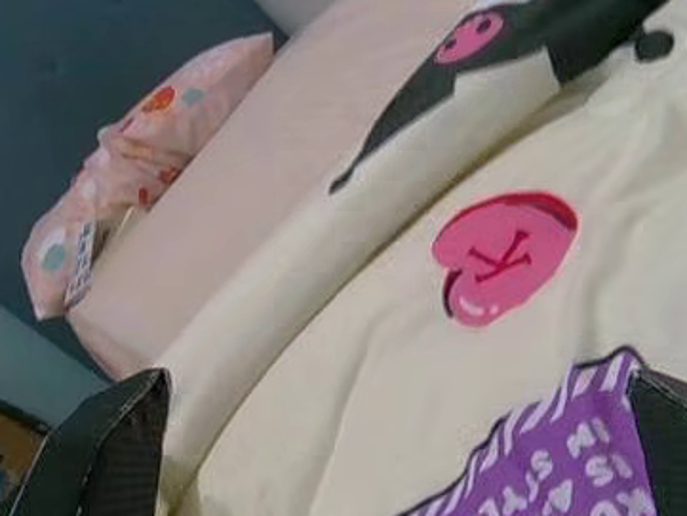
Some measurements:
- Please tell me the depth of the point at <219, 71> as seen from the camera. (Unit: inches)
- 54.0 inches
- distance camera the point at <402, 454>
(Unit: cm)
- 33.6 centimeters
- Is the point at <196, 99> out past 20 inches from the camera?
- Yes
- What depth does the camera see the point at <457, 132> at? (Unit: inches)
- 16.9 inches
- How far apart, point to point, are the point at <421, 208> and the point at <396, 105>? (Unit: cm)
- 6.7 centimeters
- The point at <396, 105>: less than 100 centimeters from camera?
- Yes
